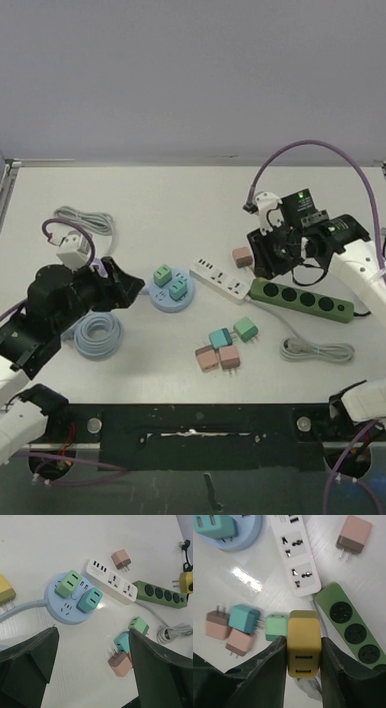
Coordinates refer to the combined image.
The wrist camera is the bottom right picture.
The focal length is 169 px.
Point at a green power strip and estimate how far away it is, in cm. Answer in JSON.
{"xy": [355, 632], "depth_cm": 28.0}
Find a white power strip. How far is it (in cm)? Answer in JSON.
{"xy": [298, 562], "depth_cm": 25.9}
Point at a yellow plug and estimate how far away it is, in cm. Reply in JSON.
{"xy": [304, 654], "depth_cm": 12.1}
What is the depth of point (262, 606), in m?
0.31
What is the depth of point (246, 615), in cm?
29.3
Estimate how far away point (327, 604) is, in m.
0.27
